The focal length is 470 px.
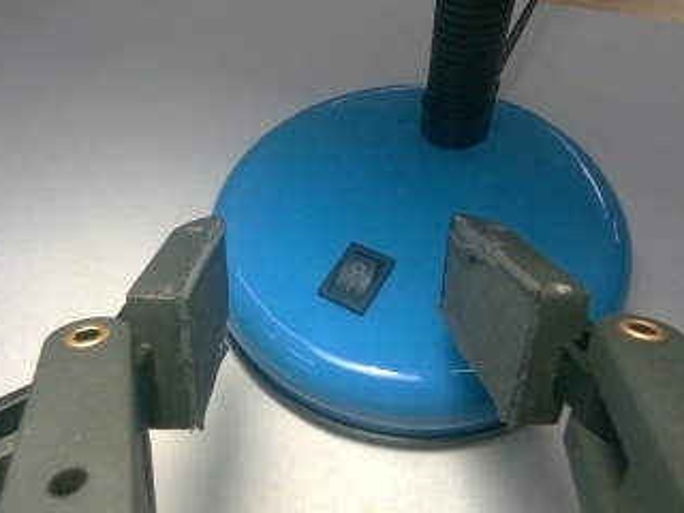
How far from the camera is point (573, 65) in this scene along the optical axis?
0.759 feet

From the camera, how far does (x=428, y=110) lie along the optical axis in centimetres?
16.5

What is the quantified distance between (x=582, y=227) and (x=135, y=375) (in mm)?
136

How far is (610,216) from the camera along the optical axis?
5.95 inches

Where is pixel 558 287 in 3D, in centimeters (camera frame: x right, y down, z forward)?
(3.3, 0.5, 7.3)

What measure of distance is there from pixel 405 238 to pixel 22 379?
0.455ft

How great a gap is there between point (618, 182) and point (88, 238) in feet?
0.700

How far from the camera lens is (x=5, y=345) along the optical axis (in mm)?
159

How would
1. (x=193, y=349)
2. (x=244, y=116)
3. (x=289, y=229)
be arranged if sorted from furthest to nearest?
(x=244, y=116), (x=289, y=229), (x=193, y=349)

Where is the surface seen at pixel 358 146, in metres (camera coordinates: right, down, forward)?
(0.006, -0.040, 0.171)

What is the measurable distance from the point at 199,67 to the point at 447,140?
0.158m

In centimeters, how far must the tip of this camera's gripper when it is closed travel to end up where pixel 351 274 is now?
2.7

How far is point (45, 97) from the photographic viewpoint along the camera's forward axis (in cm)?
24.7

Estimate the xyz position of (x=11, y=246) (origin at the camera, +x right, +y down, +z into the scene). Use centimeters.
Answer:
(-14.0, -0.4, 18.5)

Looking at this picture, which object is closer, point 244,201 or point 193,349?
point 193,349

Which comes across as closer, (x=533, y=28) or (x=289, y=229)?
(x=289, y=229)

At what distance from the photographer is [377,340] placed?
129 mm

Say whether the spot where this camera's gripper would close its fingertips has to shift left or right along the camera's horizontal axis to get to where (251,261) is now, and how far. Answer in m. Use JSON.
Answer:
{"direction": "left", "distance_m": 0.028}

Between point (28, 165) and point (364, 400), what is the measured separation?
0.655 feet

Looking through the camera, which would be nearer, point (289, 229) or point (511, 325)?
point (511, 325)

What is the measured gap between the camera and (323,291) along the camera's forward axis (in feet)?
0.450

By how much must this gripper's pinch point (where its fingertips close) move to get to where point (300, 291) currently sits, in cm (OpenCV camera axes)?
(-1.2, 0.4, 2.6)

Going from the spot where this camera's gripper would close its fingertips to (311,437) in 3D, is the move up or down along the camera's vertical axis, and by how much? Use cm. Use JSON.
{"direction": "down", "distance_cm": 4.7}

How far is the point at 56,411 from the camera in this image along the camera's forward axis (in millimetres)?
52

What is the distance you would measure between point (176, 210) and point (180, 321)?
0.434 feet

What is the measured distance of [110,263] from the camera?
0.583ft

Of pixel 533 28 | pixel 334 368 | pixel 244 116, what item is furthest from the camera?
pixel 533 28
